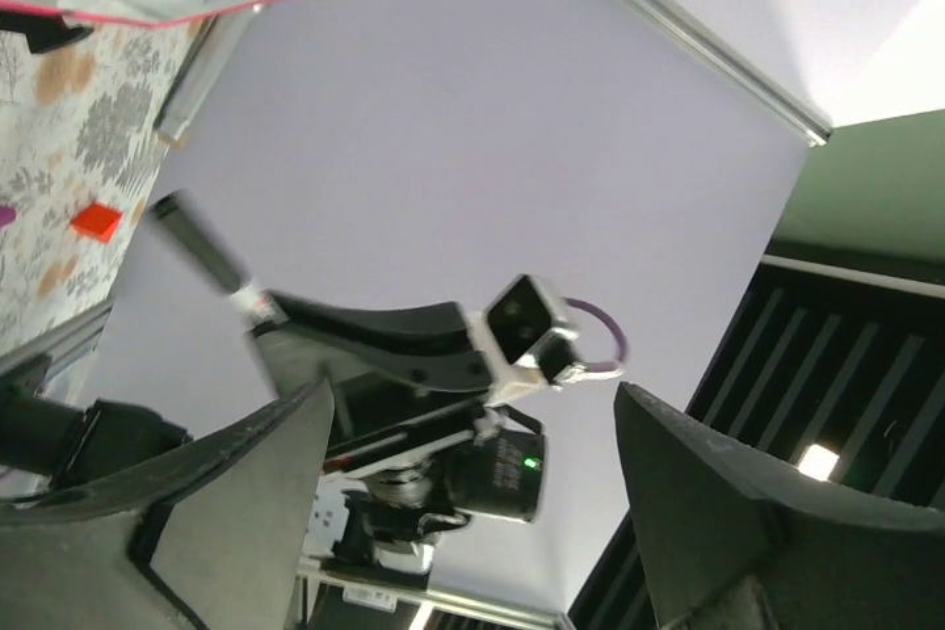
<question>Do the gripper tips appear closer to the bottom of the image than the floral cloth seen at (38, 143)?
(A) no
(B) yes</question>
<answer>B</answer>
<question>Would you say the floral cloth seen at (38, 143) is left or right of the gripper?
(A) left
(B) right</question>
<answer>A</answer>
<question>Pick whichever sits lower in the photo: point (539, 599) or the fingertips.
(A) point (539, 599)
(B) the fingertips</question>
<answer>A</answer>
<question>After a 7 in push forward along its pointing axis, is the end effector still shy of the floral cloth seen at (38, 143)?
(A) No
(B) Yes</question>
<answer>B</answer>
